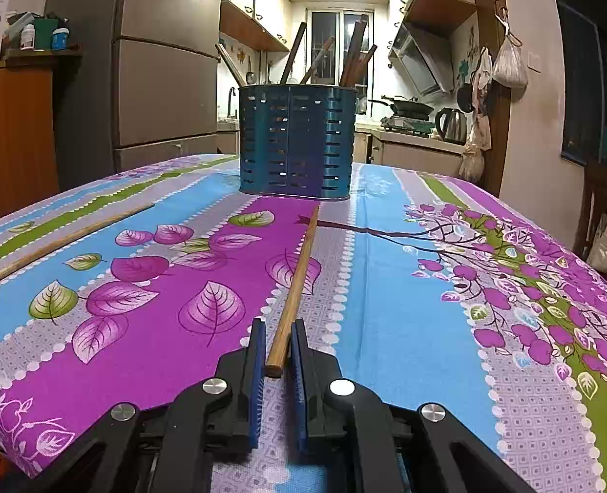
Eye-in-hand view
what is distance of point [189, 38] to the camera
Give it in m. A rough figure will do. 0.86 m from the camera.
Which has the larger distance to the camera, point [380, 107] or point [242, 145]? Point [380, 107].
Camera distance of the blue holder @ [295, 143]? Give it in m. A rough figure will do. It's roughly 0.34 m from the lens.
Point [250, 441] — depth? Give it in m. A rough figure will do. It's 0.06 m away.
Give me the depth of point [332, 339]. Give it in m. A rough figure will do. Close to 0.13 m.
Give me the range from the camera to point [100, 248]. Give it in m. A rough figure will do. Maybe 0.21 m.
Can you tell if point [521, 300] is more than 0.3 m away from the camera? No.
